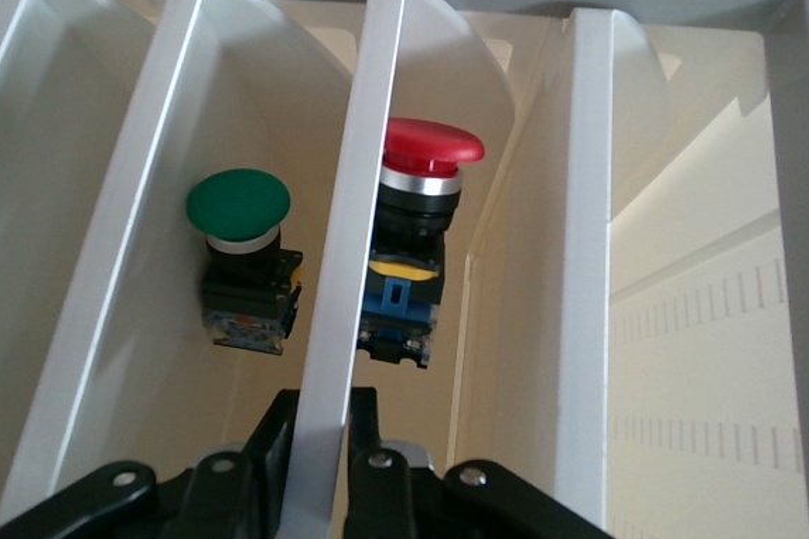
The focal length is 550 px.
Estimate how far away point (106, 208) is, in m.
0.157
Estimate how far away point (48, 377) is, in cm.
14.5
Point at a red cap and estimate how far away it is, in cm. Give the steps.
Location: (420, 149)
Opposite edges: (386, 143), (483, 155)
Apparent span = √((483 - 386)² + (155 - 143)²) = 98 px
Physical span ≈ 3.0 cm
Depth = focal length · physical span / apparent span = 550 · 3.0 / 98 = 16.8 cm
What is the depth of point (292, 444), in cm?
13.3
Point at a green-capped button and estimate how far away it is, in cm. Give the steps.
Location: (235, 205)
Opposite edges: (187, 205), (289, 205)
Apparent span = 289 - 187 = 102 px
Physical span ≈ 3.7 cm
Depth = focal length · physical span / apparent span = 550 · 3.7 / 102 = 20.0 cm
